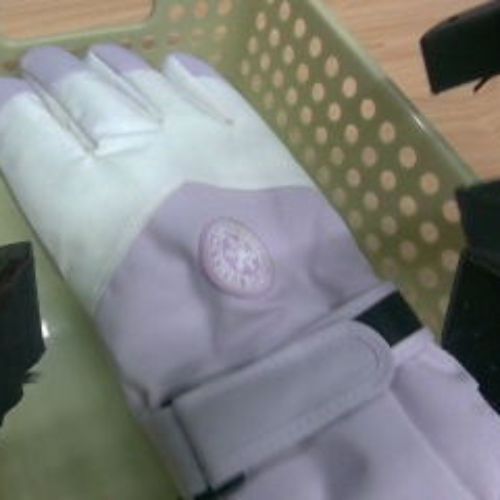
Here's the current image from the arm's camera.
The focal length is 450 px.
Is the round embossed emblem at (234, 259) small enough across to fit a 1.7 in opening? Yes
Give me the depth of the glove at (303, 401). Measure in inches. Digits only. 5.3
